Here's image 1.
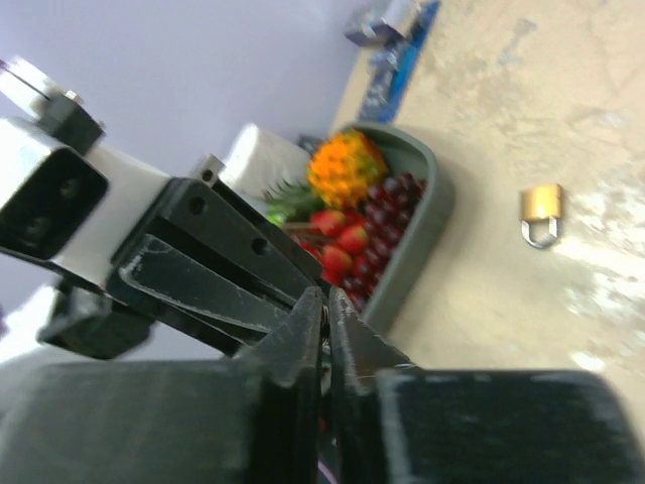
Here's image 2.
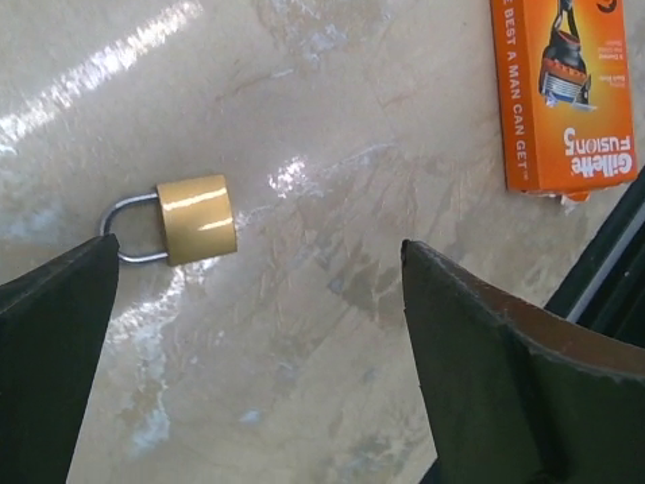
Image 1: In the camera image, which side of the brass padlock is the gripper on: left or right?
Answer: left
